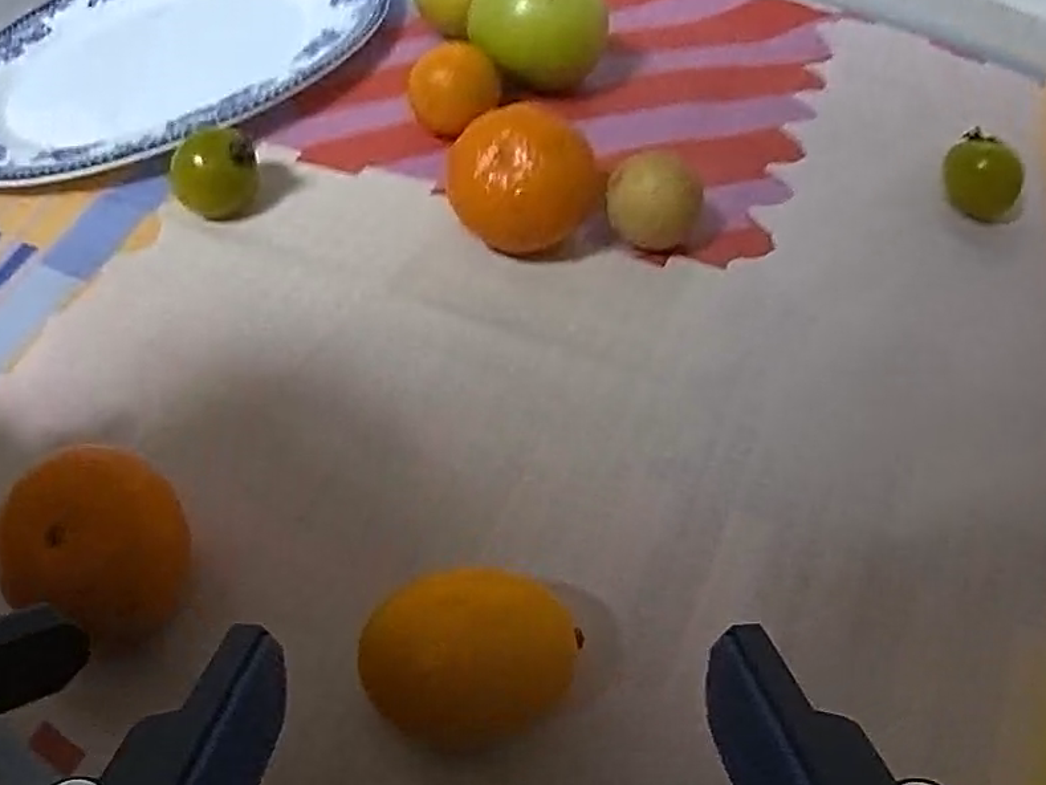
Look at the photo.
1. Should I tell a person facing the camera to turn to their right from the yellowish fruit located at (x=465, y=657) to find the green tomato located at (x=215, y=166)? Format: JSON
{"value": "yes"}
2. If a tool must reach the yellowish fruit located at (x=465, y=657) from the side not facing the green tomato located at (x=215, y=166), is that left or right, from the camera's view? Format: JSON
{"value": "right"}
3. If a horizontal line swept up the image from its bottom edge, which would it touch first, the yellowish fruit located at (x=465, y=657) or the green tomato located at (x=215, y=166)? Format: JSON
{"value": "the yellowish fruit"}
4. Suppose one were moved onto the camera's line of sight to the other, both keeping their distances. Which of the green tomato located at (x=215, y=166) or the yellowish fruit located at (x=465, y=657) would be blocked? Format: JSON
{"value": "the green tomato"}
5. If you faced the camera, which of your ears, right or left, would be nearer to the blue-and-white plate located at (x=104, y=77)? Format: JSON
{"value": "right"}
